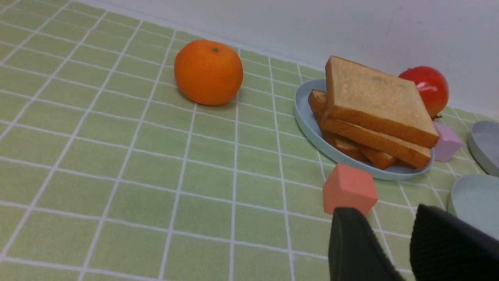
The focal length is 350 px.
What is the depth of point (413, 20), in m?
0.53
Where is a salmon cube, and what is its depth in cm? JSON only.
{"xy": [348, 189], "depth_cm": 29.6}
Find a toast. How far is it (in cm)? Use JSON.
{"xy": [374, 105], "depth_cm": 37.0}
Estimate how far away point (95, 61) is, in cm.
39.5
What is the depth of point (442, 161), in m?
0.46
